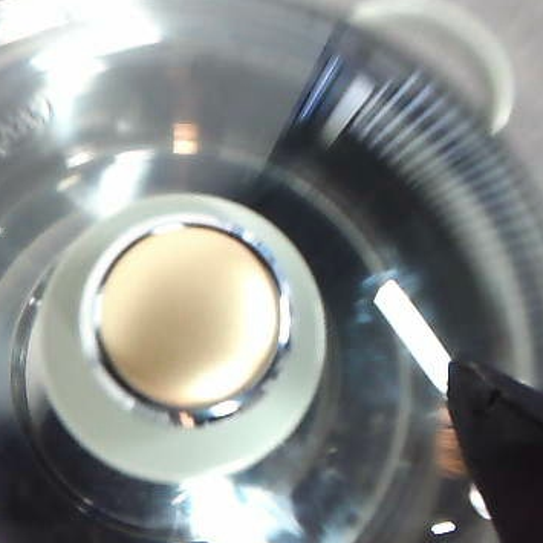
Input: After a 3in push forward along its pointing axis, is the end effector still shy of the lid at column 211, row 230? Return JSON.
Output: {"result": false}
